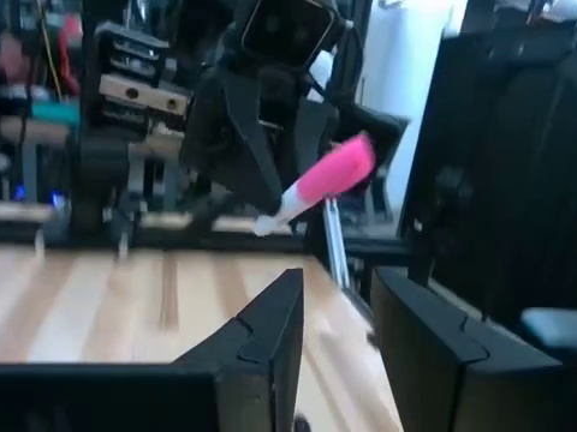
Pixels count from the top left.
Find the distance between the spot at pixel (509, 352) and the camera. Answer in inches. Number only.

2.4

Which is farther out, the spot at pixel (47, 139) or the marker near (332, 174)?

spot at pixel (47, 139)

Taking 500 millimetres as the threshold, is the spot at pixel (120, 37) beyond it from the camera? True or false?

False

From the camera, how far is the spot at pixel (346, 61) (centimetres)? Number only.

59.4

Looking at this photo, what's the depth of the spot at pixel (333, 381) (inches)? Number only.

14.8

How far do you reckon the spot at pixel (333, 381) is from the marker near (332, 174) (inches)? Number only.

11.4

